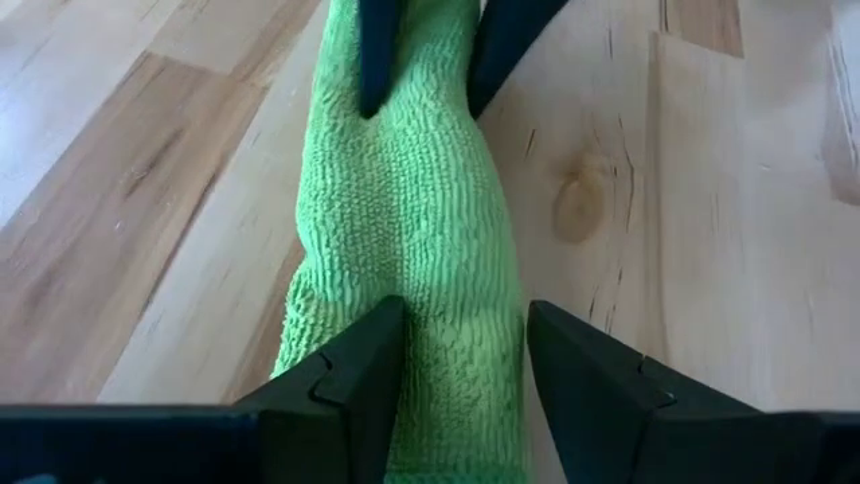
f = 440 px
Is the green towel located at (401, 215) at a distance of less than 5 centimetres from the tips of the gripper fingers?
yes
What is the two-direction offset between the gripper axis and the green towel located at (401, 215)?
1.9 centimetres to the left, 2.3 centimetres up
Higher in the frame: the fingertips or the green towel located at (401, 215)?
the green towel located at (401, 215)
